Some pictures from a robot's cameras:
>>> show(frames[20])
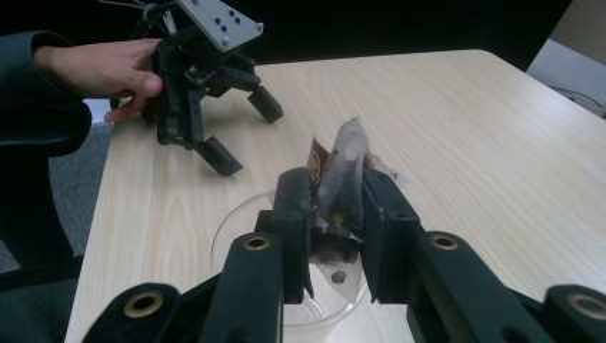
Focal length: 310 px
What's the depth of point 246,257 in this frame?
6 cm or so.
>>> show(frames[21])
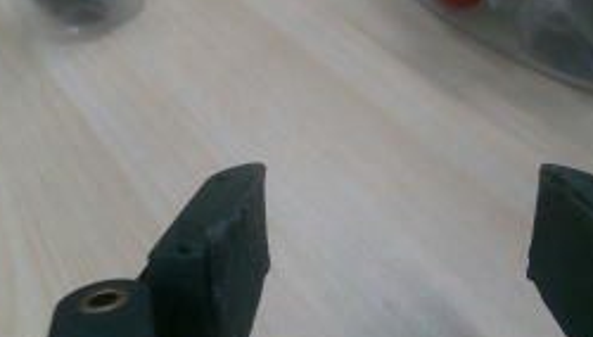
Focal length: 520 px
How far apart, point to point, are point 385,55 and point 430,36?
Roughly 2 cm.
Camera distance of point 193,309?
Point 193,309 sits about 7 cm away.
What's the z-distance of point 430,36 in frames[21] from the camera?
Roughly 20 cm.
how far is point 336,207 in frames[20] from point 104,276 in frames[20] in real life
Just about 21 cm.
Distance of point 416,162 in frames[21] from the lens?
The camera is 16 cm from point 416,162 in frames[21].
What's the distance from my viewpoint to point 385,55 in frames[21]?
Close to 19 cm.
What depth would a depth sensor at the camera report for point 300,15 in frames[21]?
Maybe 22 cm.
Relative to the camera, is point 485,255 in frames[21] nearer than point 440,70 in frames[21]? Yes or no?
Yes.
